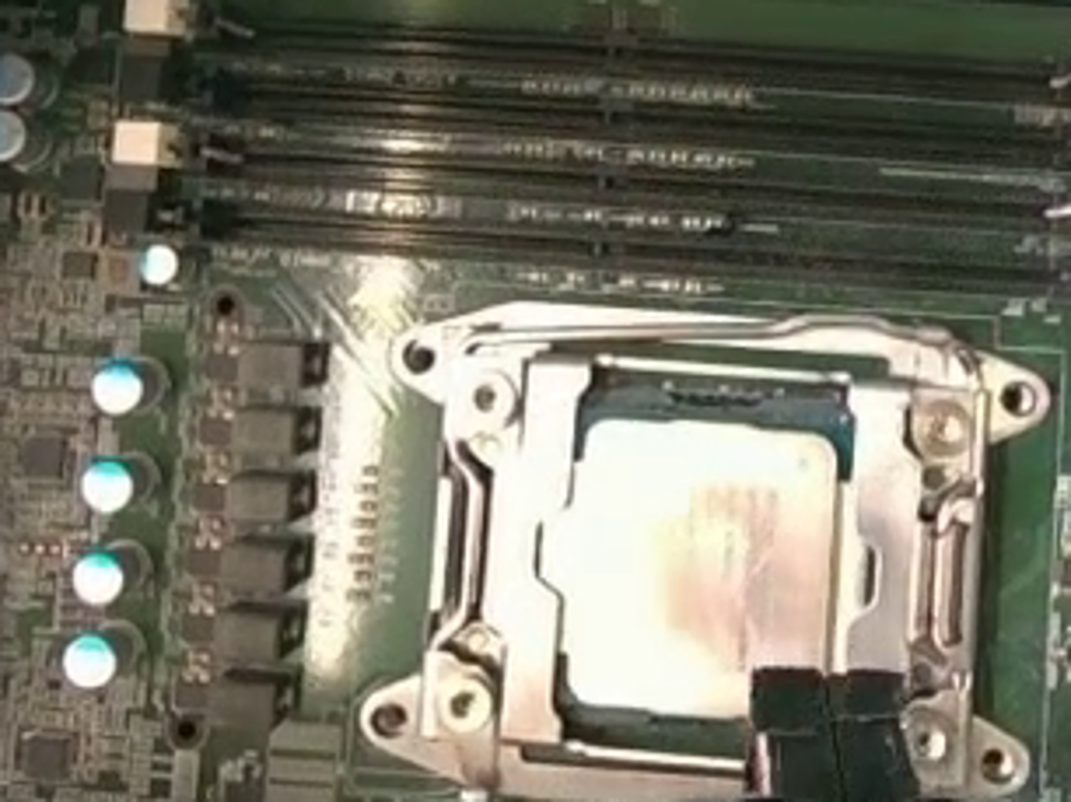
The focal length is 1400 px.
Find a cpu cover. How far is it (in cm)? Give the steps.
Position in the image: (946, 530)
Edges: (439, 544), (974, 579)
Size in the image = sqrt((974 - 439)**2 + (579 - 544)**2) = 536 px
Real size ~ 8.1 cm
Distance = focal length * real size / size in the image = 1400 * 8.1 / 536 = 21.2 cm
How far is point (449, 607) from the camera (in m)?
0.212
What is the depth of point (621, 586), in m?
0.208
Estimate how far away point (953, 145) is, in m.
0.218
